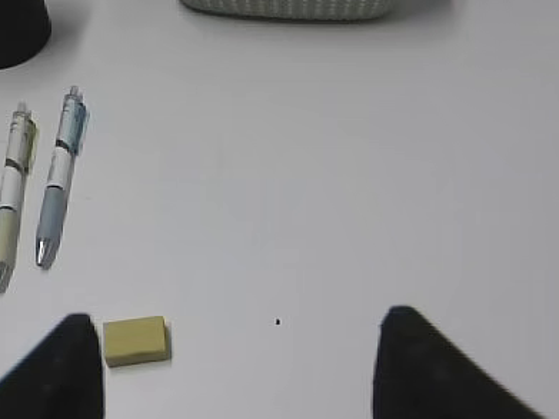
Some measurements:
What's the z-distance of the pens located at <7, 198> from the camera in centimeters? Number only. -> 41.7
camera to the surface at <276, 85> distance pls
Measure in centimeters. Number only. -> 49.0
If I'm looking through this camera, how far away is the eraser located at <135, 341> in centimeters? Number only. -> 35.6
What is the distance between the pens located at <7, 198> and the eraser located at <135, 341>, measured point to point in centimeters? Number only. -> 13.1
